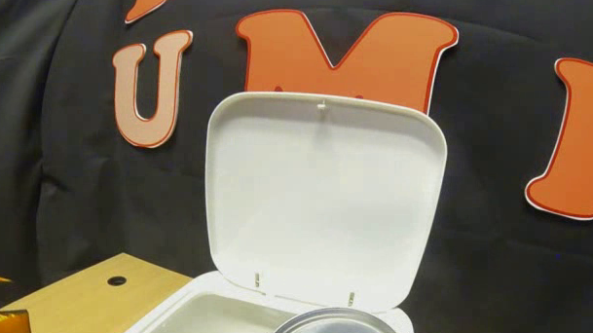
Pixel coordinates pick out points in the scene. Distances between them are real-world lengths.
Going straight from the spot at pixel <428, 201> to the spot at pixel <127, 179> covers 707 mm.
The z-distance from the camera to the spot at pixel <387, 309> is 234 mm.
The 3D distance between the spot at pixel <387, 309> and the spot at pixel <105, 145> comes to 775 mm.
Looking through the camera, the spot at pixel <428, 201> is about 215 mm away.
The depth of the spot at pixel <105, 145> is 703 mm.
